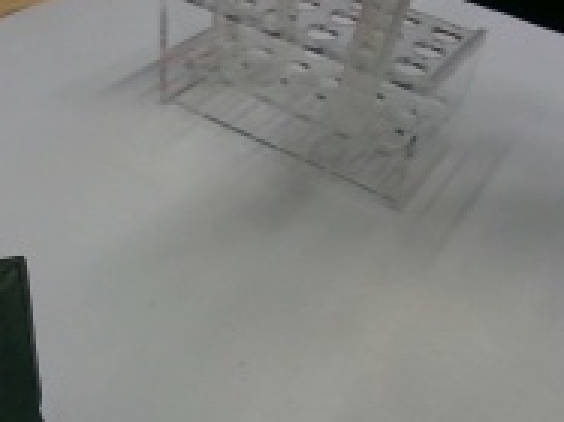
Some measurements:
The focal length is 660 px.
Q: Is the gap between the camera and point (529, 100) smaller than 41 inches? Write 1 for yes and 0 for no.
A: 1
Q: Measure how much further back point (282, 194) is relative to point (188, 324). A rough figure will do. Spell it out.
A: Three inches.
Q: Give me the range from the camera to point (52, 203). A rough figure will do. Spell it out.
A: Twelve inches.
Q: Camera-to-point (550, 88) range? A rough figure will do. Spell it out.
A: Eighteen inches.
